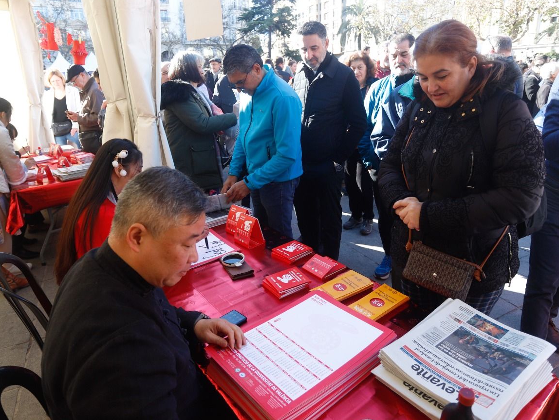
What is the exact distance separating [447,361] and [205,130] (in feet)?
8.43

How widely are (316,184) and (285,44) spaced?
2603cm

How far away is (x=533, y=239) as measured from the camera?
1.95 metres

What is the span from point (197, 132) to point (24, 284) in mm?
2203

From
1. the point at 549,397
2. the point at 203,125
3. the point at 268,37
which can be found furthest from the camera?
the point at 268,37

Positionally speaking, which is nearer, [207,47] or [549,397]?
[549,397]

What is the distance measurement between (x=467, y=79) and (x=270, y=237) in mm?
1275

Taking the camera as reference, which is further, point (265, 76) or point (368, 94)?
point (368, 94)

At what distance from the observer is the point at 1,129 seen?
3222 mm

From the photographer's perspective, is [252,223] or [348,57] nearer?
[252,223]

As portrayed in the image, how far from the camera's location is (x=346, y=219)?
4577 millimetres

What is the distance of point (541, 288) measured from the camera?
1956 mm

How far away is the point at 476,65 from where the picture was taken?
51.8 inches

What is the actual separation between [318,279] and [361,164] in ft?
8.49

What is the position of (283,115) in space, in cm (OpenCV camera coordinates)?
(3, -65, 234)

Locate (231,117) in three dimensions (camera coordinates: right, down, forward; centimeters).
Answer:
(-44, -85, 313)

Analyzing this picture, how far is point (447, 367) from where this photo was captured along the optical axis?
99 centimetres

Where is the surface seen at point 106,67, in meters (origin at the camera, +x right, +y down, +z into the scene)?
(-1.33, -1.10, 2.65)

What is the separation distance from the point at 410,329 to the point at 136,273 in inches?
37.9

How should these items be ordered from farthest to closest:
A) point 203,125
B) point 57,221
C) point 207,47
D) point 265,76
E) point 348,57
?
1. point 207,47
2. point 57,221
3. point 348,57
4. point 203,125
5. point 265,76

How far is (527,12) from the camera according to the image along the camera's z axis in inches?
699

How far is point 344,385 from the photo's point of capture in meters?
1.03

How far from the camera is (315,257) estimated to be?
173 cm
